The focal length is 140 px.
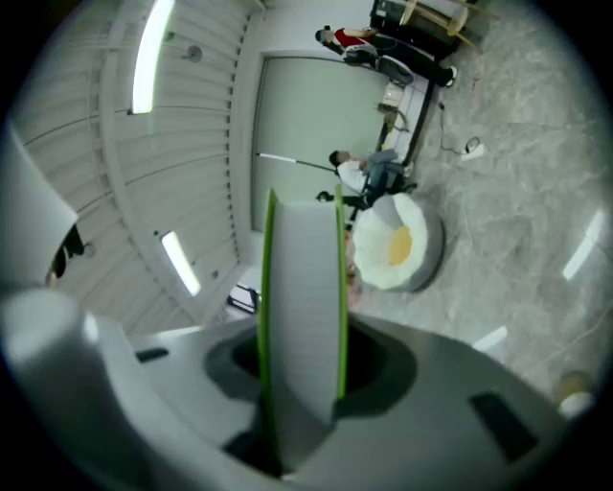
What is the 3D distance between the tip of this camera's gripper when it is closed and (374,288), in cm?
187.3

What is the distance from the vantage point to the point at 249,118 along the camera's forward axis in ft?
5.691

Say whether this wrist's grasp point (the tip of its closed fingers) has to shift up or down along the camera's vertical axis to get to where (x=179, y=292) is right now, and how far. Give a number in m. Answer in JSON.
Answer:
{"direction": "down", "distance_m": 0.695}

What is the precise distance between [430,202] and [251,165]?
265.8 cm

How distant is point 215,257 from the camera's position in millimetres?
2543

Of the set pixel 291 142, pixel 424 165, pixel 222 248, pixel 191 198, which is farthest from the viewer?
pixel 222 248

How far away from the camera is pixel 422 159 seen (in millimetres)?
1273

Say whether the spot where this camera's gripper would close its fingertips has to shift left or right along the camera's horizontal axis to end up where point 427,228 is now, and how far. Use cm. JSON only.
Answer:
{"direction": "right", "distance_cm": 75.4}

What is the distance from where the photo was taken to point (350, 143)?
1.804 m

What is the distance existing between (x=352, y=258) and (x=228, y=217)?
2.440 metres

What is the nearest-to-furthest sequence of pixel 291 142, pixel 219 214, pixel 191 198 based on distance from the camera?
pixel 191 198 < pixel 291 142 < pixel 219 214

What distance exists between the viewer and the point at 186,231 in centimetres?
169.9

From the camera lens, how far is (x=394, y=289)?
95.1cm

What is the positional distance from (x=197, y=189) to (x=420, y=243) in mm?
2585

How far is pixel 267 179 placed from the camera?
241.6 centimetres

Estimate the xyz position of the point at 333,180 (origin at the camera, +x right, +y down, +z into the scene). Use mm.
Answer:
(355, -945, 2179)

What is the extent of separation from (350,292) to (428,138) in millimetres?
2265

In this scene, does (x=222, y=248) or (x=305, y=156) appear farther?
(x=222, y=248)

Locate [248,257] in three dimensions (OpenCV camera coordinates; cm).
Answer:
(-156.7, 41.9, 344.7)

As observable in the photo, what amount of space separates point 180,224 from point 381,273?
7.969ft

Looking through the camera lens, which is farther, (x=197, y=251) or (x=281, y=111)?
(x=197, y=251)

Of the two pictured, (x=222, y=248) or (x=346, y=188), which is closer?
(x=346, y=188)

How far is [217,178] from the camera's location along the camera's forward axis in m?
2.007

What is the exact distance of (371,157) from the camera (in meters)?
1.497

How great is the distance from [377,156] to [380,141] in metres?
0.508

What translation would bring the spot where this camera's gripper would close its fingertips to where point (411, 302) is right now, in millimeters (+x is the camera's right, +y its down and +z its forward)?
(810, 444, 873)

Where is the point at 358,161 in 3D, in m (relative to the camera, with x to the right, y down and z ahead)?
(0.561, -0.937, 1.553)
